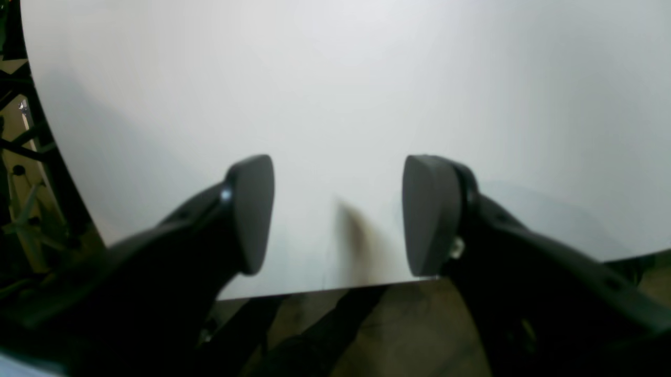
(1) I want the one farther from the camera, the point at <548, 145> or the point at <162, 18>.
A) the point at <162, 18>
B) the point at <548, 145>
Solution: A
(2) What is the true 3D distance from the point at <162, 18> to the point at <186, 79>?
A) 5.0 centimetres
B) 9.1 centimetres
Solution: A
(3) So how far is the point at <529, 62> from the point at <386, 186>?
A) 18.7 centimetres
B) 9.3 centimetres
Solution: B
(4) Please report the distance between the lens and the point at <386, 186>.
A) 8.0 centimetres
B) 17.4 centimetres
Solution: B
(5) Can you tell how far the point at <107, 70> is from the camera?
A) 83.0 centimetres
B) 26.4 centimetres
C) 46.8 centimetres
D) 147.3 centimetres
Solution: B
(6) Would you say the point at <264, 55> or the point at <529, 62> is farther from the camera?
A) the point at <264, 55>
B) the point at <529, 62>
Solution: A
(7) Distance of the point at <186, 79> from camera < 10 centimetres?
A) No
B) Yes
Solution: A
(8) If I drew a straight line from the point at <107, 70> to the point at <264, 55>, how long would it be?
A) 18.9 centimetres
B) 9.8 centimetres
Solution: A
